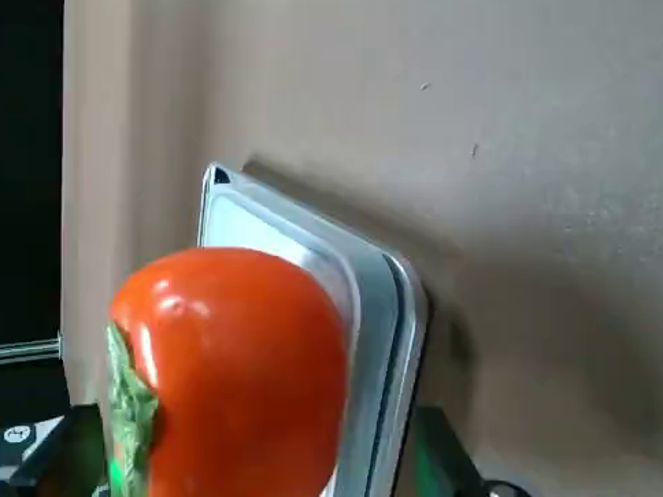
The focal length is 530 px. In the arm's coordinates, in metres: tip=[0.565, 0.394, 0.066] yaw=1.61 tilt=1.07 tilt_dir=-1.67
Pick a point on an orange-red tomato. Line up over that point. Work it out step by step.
Orange-red tomato: pixel (232, 333)
Going straight down, the gripper lands at: (352, 393)
Error right in the picture: about 0.016 m (as if seen from straight overhead; perspective puts the point's pixel left of the landing spot)
Error up in the picture: about 0.027 m
Picture right, in the arm's axes = (cos(yaw), sin(yaw)) = (cos(1.61), sin(1.61)) = (-0.039, 0.999)
Picture up, in the arm's axes = (-sin(yaw), cos(yaw)) = (-0.999, -0.039)
Move = error right * picture right + error up * picture up = 0.016 * (-0.039, 0.999) + 0.027 * (-0.999, -0.039) = (-0.028, 0.015) m
Goal = tip + move = (0.565, 0.394) + (-0.028, 0.015) = (0.537, 0.409) m
Distance to move = sqrt((-0.028)^2 + 0.015^2) = 0.032 m
Already lined up (within 0.02 m)? 0.032 >= 0.02, so no
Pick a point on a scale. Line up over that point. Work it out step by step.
Scale: pixel (376, 290)
Going straight down, the gripper lands at: (352, 393)
Error right in the picture: about 0.008 m
Error up in the picture: about 0.034 m
Picture right, in the arm's axes = (cos(yaw), sin(yaw)) = (cos(1.61), sin(1.61)) = (-0.039, 0.999)
Picture up, in the arm's axes = (-sin(yaw), cos(yaw)) = (-0.999, -0.039)
Move = error right * picture right + error up * picture up = 0.008 * (-0.039, 0.999) + 0.034 * (-0.999, -0.039) = (-0.034, 0.007) m
Goal = tip + move = (0.565, 0.394) + (-0.034, 0.007) = (0.531, 0.401) m
Distance to move = sqrt((-0.034)^2 + 0.007^2) = 0.035 m
Already lined up (within 0.02 m)? 0.035 >= 0.02, so no
